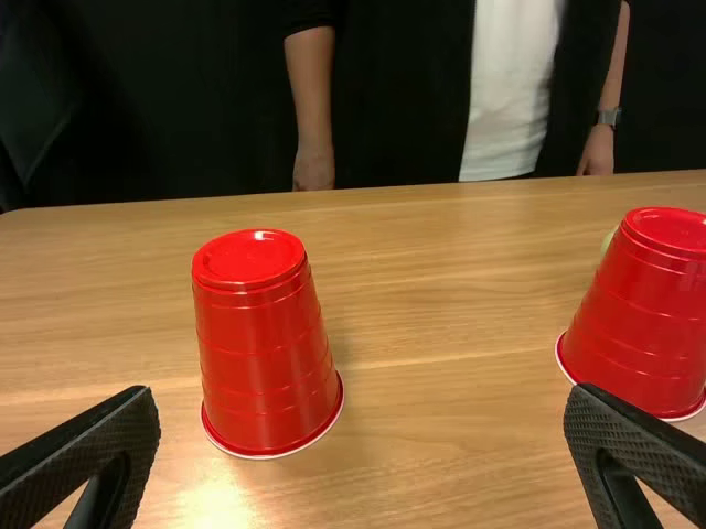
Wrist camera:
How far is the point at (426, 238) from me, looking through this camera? 487 mm.
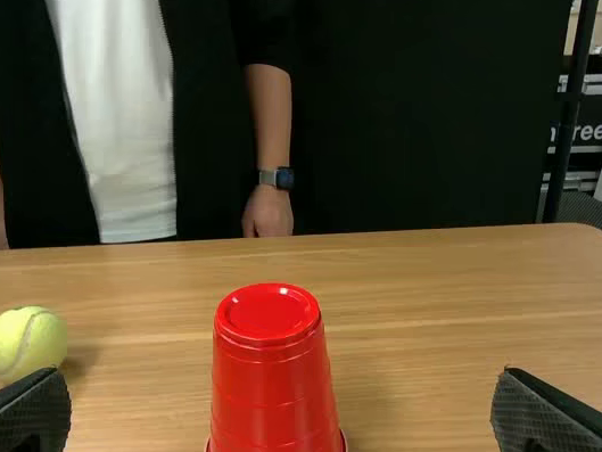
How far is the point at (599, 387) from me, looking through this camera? 358 mm.
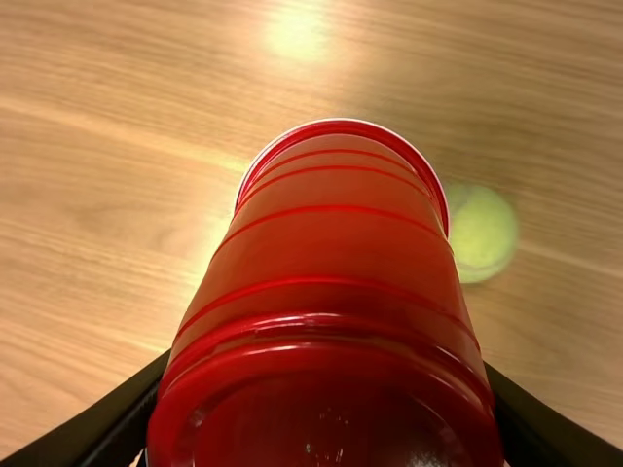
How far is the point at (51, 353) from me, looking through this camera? 316 mm.
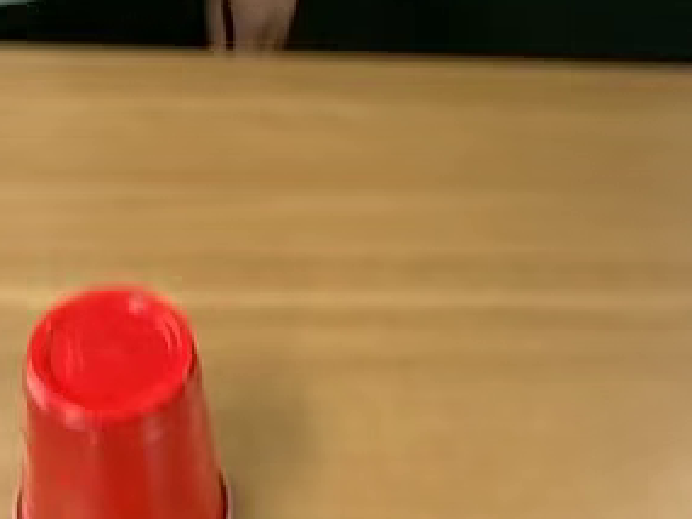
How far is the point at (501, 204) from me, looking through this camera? 600 mm.
